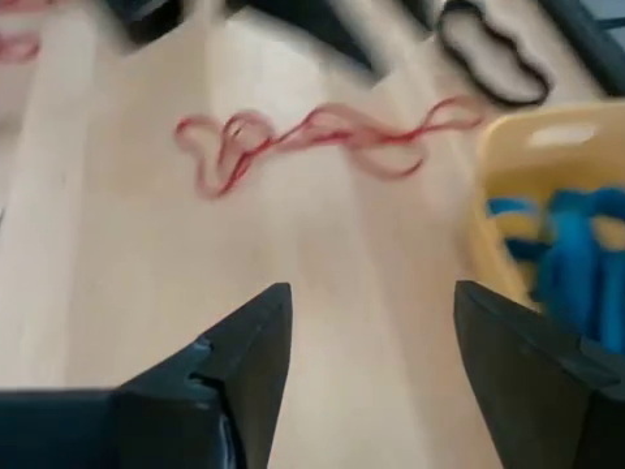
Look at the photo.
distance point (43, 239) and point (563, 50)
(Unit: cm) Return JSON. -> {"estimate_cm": 46.1}
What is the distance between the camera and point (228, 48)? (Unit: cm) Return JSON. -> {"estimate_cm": 37.7}
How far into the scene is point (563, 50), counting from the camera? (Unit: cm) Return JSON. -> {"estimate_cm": 38.6}
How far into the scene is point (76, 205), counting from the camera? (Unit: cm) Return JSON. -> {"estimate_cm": 29.4}
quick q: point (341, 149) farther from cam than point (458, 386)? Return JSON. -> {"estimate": true}
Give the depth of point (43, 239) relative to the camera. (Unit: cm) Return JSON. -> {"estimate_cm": 28.0}
